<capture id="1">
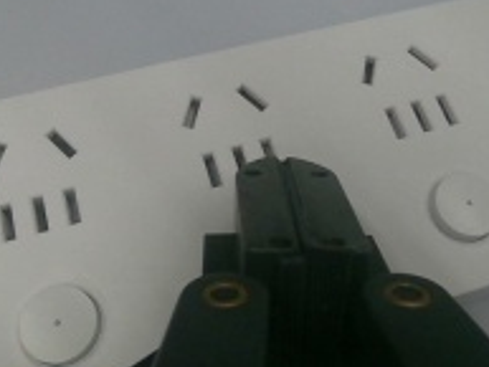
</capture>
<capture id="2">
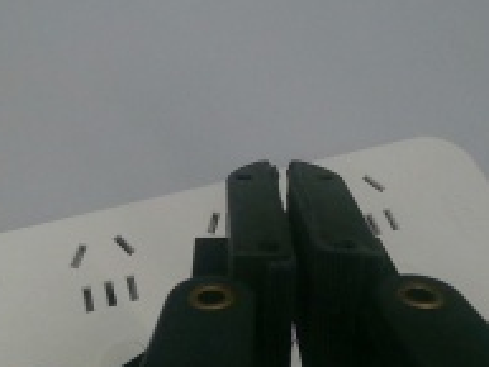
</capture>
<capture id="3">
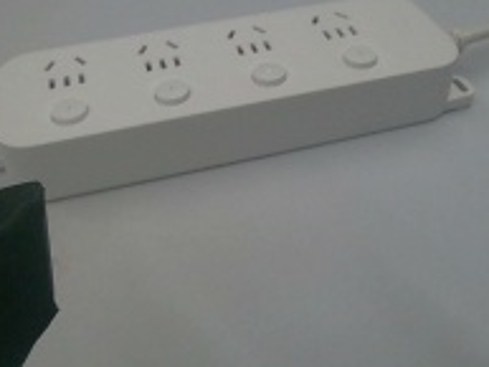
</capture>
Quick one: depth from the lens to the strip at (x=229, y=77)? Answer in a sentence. The estimated depth of the strip at (x=229, y=77) from the camera is 23.1 cm.
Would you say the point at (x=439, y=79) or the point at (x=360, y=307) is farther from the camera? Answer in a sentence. Checking the point at (x=439, y=79) against the point at (x=360, y=307), the farther from the camera turns out to be the point at (x=439, y=79).
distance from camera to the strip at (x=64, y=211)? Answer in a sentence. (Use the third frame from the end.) Relative to the camera, the strip at (x=64, y=211) sits at a depth of 10.6 cm.
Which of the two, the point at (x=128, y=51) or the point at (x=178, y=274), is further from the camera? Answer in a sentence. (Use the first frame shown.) Of the pair the point at (x=128, y=51) and the point at (x=178, y=274), the one farther out is the point at (x=128, y=51).
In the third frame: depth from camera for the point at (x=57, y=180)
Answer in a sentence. The distance between the lens and the point at (x=57, y=180) is 21.7 cm.
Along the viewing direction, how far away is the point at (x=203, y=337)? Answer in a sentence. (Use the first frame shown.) Relative to the camera, the point at (x=203, y=337) sits at a depth of 6.4 cm.
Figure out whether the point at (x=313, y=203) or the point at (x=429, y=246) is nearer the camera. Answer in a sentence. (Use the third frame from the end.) Out of the point at (x=429, y=246) and the point at (x=313, y=203), closest to the camera is the point at (x=313, y=203).
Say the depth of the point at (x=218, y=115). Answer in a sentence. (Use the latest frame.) The camera is separated from the point at (x=218, y=115) by 21.9 cm.
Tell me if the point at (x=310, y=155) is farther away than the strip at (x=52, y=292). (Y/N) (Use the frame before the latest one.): Y
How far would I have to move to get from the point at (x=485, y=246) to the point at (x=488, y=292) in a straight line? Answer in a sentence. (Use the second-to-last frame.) Taking depth into account, the point at (x=485, y=246) and the point at (x=488, y=292) are 1.5 cm apart.
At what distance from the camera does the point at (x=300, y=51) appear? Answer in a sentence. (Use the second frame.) The point at (x=300, y=51) has a depth from the camera of 25.9 cm.
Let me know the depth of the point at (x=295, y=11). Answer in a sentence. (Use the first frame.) The z-distance from the camera to the point at (x=295, y=11) is 16.9 cm.
